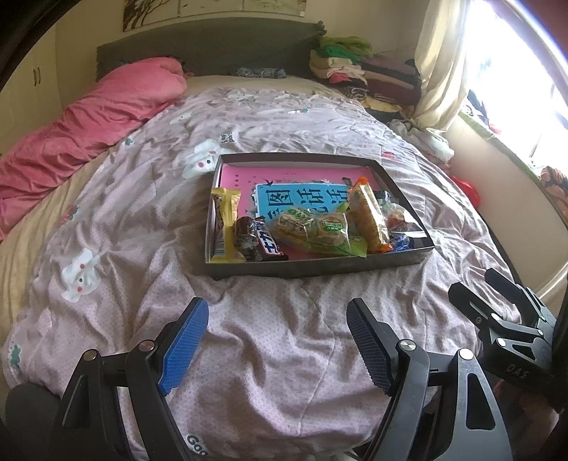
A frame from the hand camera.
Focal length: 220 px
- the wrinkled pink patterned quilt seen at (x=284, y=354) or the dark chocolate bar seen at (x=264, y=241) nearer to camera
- The wrinkled pink patterned quilt
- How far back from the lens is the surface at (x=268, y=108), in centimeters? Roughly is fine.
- 65 cm
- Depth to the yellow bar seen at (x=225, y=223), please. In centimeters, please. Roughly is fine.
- 24 cm
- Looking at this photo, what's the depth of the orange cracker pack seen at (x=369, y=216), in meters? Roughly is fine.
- 0.24 m
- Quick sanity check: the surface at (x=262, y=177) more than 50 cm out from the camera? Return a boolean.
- False
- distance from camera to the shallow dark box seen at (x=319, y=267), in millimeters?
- 234 mm
